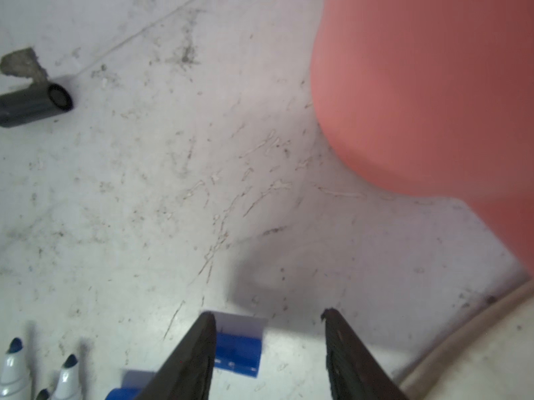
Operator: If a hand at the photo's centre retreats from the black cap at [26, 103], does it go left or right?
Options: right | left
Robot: right
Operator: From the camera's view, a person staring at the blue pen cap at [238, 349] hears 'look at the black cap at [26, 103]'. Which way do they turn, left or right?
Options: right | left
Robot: left
